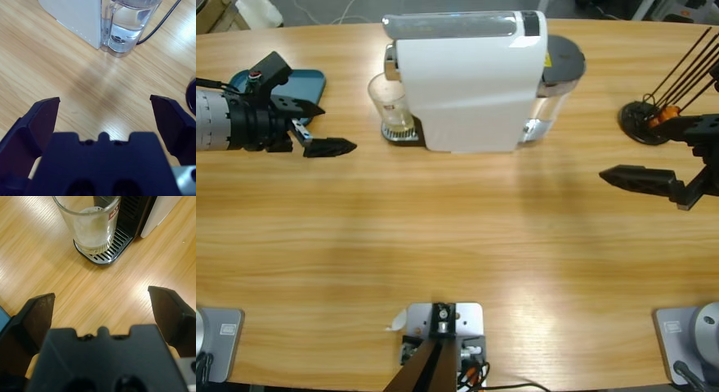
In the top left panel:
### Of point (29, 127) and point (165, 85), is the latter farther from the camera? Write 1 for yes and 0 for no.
1

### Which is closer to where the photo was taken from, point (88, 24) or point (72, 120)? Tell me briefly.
That's point (88, 24).

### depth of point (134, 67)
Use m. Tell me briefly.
Point (134, 67) sits about 0.290 m away.

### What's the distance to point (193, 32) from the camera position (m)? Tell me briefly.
The camera is 0.300 m from point (193, 32).

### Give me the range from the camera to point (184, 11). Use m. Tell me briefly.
Estimated at 0.307 m.

